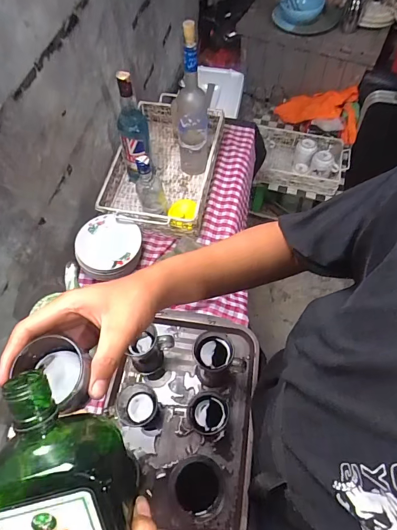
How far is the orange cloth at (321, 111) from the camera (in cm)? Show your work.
Endpoints: (273, 113), (356, 113)
True size: about 37.3 cm
Size in pixels = 356 - 273 = 83 px
Focal length: about 350 px
Depth = focal length * true size / size in pixels = 350 * 37.3 / 83 = 157.3 cm
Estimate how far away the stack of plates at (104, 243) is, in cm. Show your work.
Endpoints: (74, 246), (142, 246)
True size: about 15.9 cm
Size in pixels = 142 - 74 = 68 px
Depth = focal length * true size / size in pixels = 350 * 15.9 / 68 = 81.8 cm
